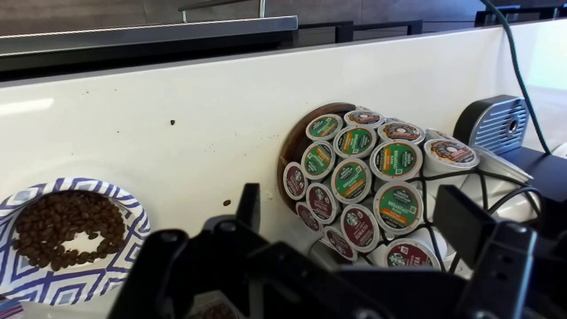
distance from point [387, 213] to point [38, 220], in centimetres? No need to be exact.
About 36 cm
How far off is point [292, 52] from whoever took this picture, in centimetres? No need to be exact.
About 43 cm
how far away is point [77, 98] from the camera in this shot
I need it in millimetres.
About 327 mm
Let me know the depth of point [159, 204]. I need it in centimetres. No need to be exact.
About 41 cm
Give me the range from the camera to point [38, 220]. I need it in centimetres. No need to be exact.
About 34 cm
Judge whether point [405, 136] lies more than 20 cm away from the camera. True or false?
True
